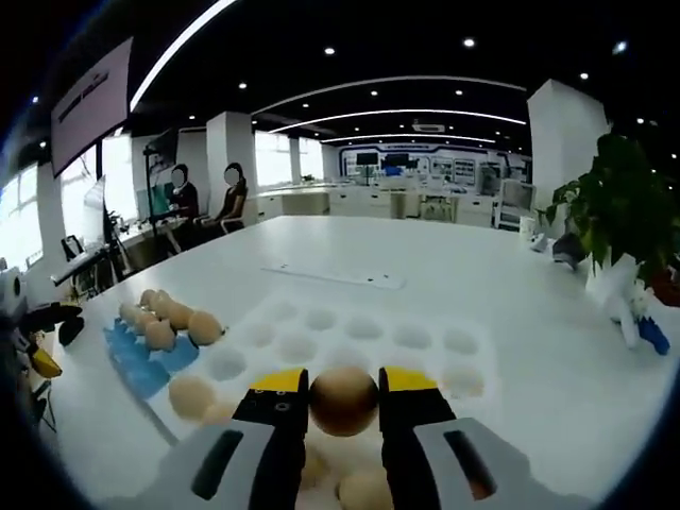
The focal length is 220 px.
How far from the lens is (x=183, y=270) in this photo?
510 millimetres

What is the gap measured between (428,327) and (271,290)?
0.924ft

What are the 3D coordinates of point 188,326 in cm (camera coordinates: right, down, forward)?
(-19.0, 7.7, 22.0)

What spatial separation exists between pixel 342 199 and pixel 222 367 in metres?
2.751

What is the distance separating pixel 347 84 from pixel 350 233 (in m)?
3.883

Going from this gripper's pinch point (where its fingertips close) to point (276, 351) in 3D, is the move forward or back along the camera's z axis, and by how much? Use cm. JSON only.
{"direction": "forward", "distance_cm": 8.0}

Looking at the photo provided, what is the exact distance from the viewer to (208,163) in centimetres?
379.2

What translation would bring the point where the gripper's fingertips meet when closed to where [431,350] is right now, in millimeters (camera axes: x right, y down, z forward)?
(76, 30, 70)

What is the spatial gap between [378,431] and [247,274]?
1.404 ft

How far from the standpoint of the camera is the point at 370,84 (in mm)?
3244

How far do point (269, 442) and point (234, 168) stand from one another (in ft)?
8.805

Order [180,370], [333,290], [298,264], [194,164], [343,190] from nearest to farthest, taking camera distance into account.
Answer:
[180,370]
[333,290]
[298,264]
[343,190]
[194,164]

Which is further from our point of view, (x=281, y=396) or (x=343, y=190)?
(x=343, y=190)

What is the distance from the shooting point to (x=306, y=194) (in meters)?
3.515

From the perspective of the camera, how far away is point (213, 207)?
4.139 meters

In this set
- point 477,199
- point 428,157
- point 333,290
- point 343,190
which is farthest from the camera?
point 428,157

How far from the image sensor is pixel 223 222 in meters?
2.031

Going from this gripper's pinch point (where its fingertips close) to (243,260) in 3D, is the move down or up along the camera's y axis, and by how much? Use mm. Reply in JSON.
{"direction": "up", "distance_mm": 63}

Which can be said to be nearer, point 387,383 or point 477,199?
point 387,383

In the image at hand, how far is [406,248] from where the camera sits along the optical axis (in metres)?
0.583

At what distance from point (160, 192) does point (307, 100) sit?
4.072 meters

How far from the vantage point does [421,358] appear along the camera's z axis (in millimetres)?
190

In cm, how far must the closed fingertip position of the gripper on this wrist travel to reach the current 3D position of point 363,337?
10.0

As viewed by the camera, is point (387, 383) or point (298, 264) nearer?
point (387, 383)

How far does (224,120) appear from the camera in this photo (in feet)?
10.806

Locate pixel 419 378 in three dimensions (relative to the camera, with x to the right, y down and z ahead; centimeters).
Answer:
(3.4, 5.2, 8.8)

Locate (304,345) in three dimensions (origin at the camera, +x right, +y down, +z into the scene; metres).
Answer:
(-0.040, 0.084, 0.215)
